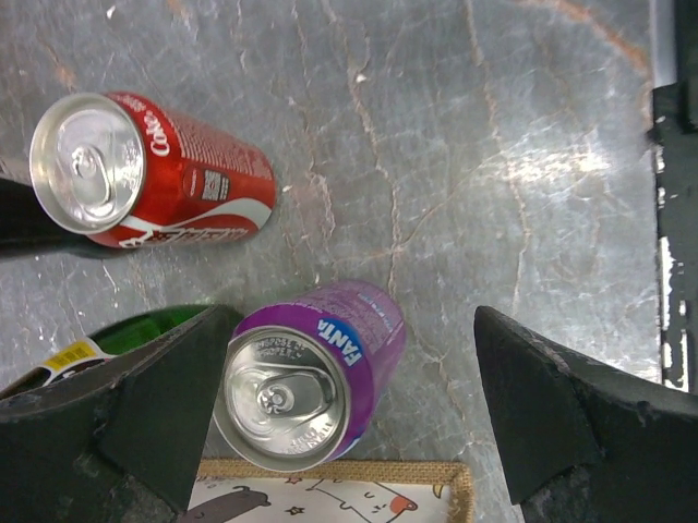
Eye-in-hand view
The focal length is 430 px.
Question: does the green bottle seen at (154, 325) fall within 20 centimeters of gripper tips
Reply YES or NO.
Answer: YES

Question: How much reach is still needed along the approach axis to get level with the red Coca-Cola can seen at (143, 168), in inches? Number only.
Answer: 1.9

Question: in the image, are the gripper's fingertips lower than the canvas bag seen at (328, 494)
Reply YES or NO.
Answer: NO

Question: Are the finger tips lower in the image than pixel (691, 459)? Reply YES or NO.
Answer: NO

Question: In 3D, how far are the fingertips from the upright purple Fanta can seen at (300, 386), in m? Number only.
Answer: 0.030

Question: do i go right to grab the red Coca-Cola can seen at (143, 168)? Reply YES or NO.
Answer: NO

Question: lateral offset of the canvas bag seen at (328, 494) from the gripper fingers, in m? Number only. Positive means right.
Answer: -0.013

